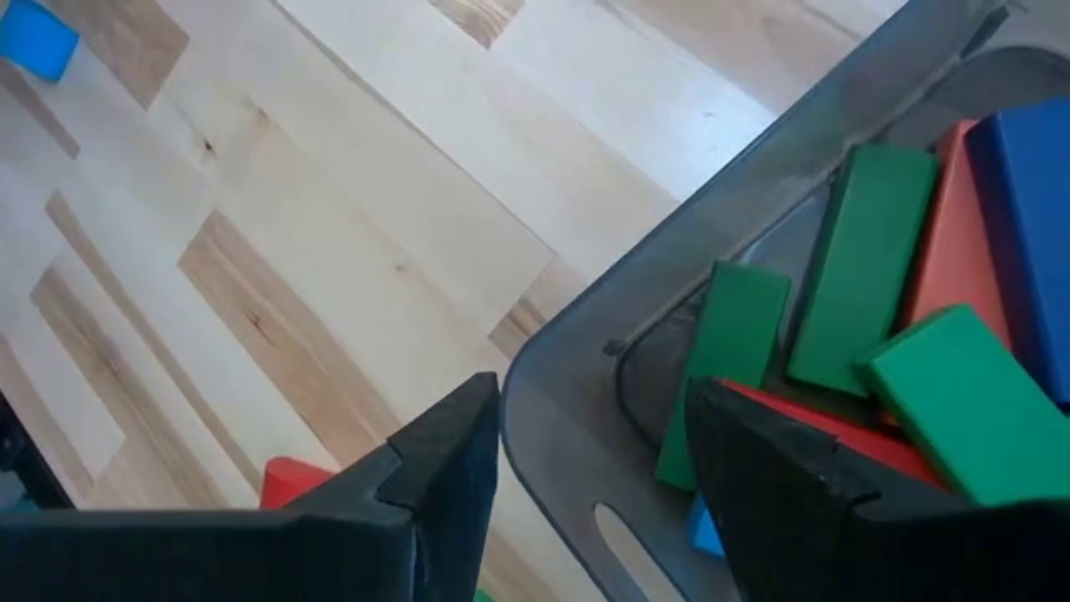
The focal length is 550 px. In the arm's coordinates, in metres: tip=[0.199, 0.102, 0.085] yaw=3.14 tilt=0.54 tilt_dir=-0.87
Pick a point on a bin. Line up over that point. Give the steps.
Bin: at (963, 57)
Going straight down, the gripper lands at: (663, 367)
Gap right in the picture ~ 0.094 m
Gap up in the picture ~ 0.099 m
Picture right, in the arm's axes = (cos(yaw), sin(yaw)) = (cos(3.14), sin(3.14)) = (-1.000, 0.002)
Picture up, in the arm's axes = (-sin(yaw), cos(yaw)) = (-0.002, -1.000)
Move = gap right * picture right + gap up * picture up = 0.094 * (-1.000, 0.002) + 0.099 * (-0.002, -1.000) = (-0.094, -0.099) m
Goal = tip + move = (0.199, 0.102) + (-0.094, -0.099) = (0.105, 0.003) m
Length of the move = sqrt((-0.094)**2 + (-0.099)**2) = 0.137 m
Lined up before moving (within 0.02 m)? 0.137 >= 0.02, so no
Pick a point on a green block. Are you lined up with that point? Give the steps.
Green block: at (881, 193)
Going straight down, the gripper lands at: (663, 367)
Gap right in the picture ~ 0.066 m
Gap up in the picture ~ 0.053 m
Picture right, in the arm's axes = (cos(yaw), sin(yaw)) = (cos(3.14), sin(3.14)) = (-1.000, 0.002)
Picture up, in the arm's axes = (-sin(yaw), cos(yaw)) = (-0.002, -1.000)
Move = gap right * picture right + gap up * picture up = 0.066 * (-1.000, 0.002) + 0.053 * (-0.002, -1.000) = (-0.066, -0.053) m
Goal = tip + move = (0.199, 0.102) + (-0.066, -0.053) = (0.133, 0.049) m
Length of the move = sqrt((-0.066)**2 + (-0.053)**2) = 0.085 m
Lined up (within 0.02 m)? 0.085 >= 0.02, so no
